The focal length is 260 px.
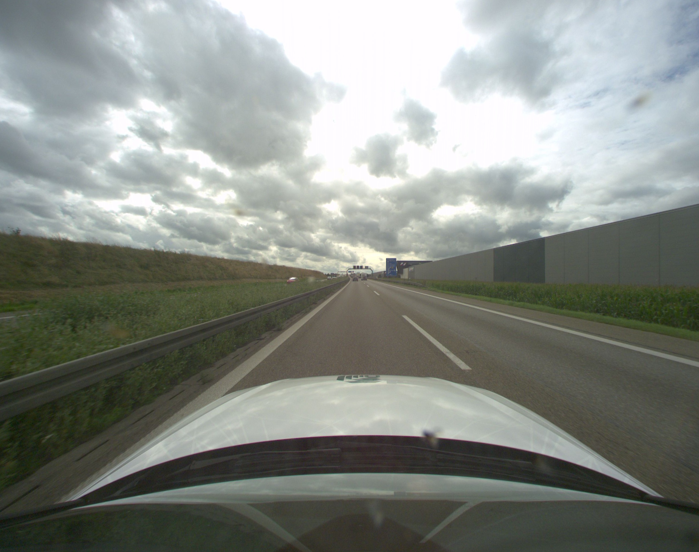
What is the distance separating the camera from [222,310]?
5.94m

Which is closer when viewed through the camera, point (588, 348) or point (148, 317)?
point (148, 317)

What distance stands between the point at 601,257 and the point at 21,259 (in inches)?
3625

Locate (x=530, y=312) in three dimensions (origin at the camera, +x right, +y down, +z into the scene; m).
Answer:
(7.37, 1.47, 10.59)

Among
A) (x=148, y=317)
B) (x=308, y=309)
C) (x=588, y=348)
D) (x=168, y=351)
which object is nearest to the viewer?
(x=168, y=351)

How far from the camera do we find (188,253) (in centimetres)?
4473

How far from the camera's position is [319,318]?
990 centimetres

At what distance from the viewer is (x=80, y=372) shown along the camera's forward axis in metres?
2.73

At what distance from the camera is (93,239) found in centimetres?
2988

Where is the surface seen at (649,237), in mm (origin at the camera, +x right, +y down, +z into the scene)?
(58092, -7448, 49920)

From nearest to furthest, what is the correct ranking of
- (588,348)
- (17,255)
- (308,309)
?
(588,348), (308,309), (17,255)

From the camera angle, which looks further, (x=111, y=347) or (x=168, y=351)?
(x=168, y=351)

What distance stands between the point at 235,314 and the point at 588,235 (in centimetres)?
8453

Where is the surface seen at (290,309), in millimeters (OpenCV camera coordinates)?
(-2281, 1296, 10294)

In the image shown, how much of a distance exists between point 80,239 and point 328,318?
107 ft

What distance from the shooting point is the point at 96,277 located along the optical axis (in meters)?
24.1

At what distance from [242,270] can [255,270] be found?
800 centimetres

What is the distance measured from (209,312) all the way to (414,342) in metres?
4.39

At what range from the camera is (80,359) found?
2.80m

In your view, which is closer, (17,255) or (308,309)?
(308,309)

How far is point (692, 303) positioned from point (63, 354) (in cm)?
1958

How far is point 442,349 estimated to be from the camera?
5.38 metres

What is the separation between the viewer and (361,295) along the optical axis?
22.0 m
